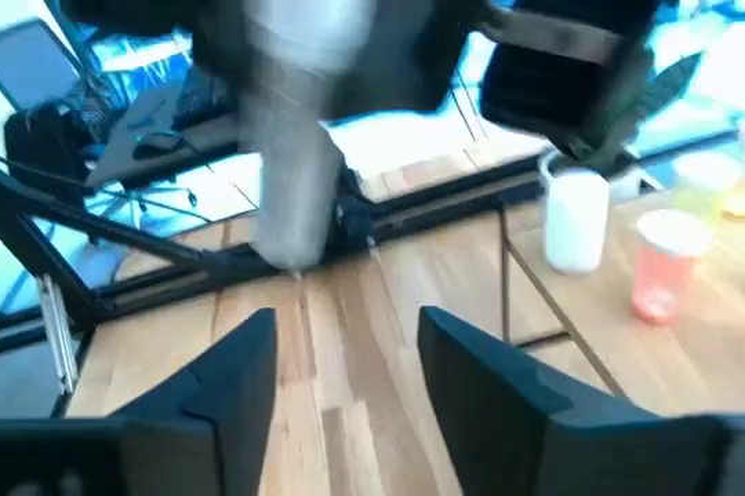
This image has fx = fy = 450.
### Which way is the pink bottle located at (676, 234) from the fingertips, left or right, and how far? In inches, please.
6.7 inches to the right

